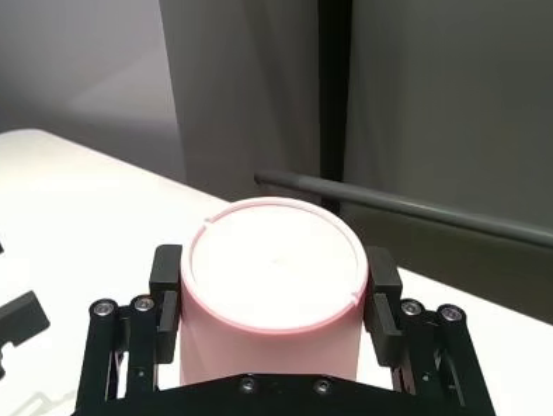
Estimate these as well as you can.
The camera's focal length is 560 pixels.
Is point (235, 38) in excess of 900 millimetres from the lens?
No.
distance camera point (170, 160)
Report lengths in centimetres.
65.6 centimetres.
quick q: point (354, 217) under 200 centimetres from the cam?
Yes.
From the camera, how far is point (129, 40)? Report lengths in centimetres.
59.0 centimetres.
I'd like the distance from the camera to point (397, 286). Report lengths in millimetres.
164 millimetres.
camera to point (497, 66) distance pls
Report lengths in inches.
29.9 inches.
